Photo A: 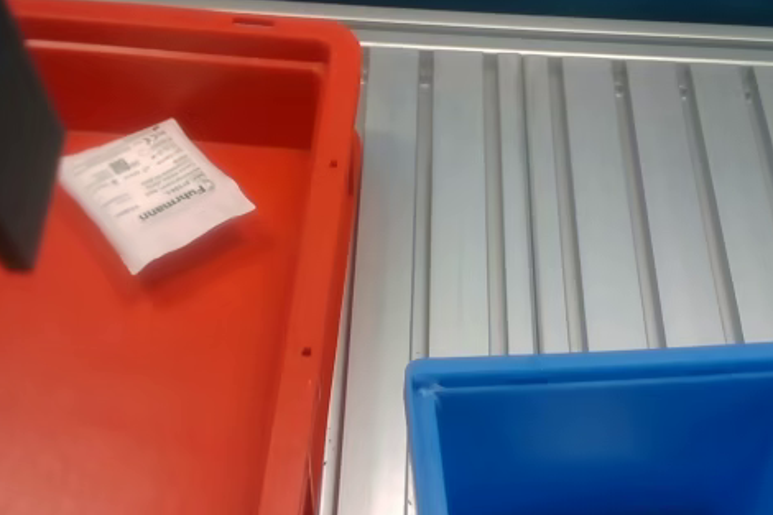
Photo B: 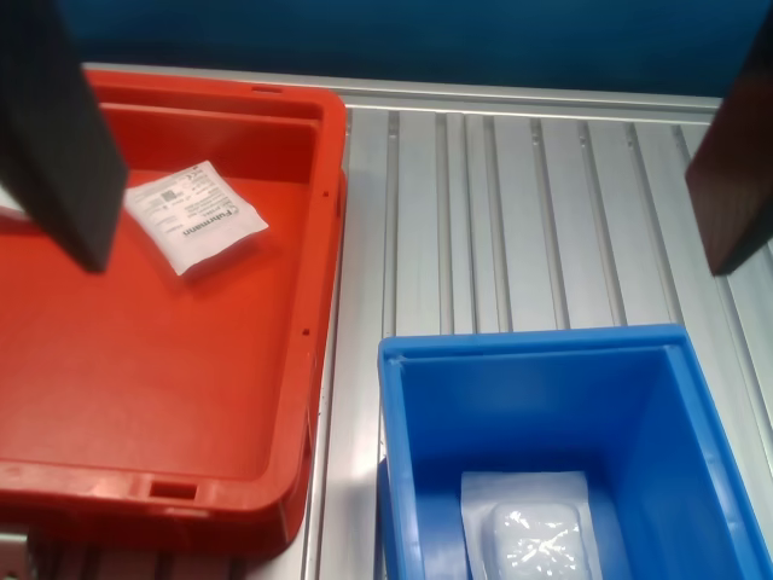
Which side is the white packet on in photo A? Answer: Left
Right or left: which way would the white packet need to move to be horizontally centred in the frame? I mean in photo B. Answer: Right
